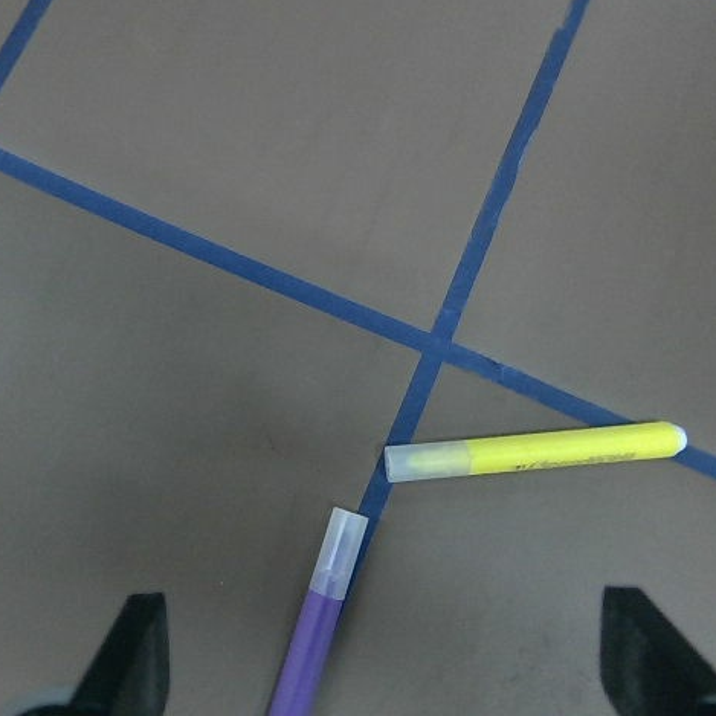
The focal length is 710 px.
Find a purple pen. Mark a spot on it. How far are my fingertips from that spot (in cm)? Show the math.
Where the fingertips would meet: pixel (379, 606), depth: about 16.0 cm
Purple pen: pixel (298, 681), depth: about 28.6 cm
Forward = object depth - fingertip depth = 28.6 - 16.0 = 12.6 cm
Right of the fingertips: about -2.3 cm
Down from the fingertips: about 7.6 cm
Total distance = sqrt(forward^2 + right^2 + down^2) = sqrt(12.6^2 + (-2.3)^2 + 7.6^2) = 14.9 cm
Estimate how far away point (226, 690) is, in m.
0.292
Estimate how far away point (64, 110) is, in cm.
33.2
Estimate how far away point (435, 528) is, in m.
0.309
